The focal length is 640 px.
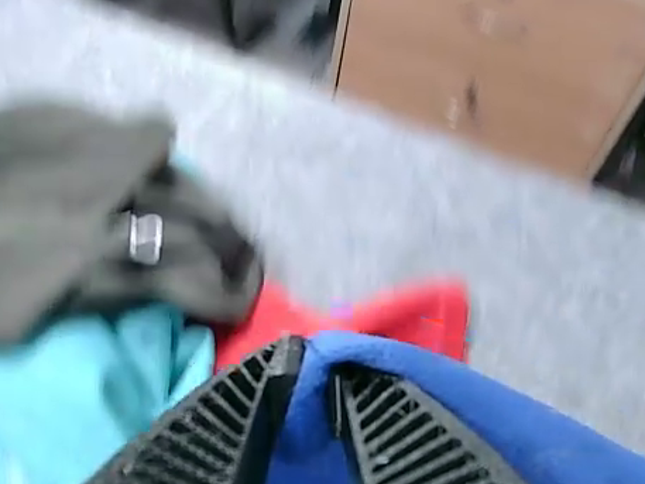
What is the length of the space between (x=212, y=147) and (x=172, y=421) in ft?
1.06

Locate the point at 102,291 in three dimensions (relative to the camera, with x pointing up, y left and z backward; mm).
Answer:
(-20, 87, -257)

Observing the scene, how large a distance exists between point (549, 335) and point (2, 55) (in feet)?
1.33

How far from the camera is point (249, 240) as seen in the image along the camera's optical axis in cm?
32.3

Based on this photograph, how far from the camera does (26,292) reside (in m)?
0.26

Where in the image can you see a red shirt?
[397,313]

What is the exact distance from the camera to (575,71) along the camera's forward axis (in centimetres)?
101.3

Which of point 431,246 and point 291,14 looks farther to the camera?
point 291,14

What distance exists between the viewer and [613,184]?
1.37 m

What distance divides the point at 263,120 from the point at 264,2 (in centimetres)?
150.4

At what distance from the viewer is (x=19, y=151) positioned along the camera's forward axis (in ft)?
1.03

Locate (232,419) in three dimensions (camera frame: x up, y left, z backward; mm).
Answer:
(-29, 15, -104)

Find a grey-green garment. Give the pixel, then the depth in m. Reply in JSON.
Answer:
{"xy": [43, 209], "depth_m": 0.289}

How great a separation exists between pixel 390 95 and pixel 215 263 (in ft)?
3.04

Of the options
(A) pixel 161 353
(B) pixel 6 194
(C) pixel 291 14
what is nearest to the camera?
(A) pixel 161 353

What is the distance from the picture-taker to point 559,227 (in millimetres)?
384

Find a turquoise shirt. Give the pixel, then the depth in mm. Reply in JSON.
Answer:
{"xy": [28, 422], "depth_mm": 222}

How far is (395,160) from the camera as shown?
0.41 m

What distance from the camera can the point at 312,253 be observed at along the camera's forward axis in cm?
35.9

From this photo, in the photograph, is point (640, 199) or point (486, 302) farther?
point (640, 199)

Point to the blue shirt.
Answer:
[607,477]
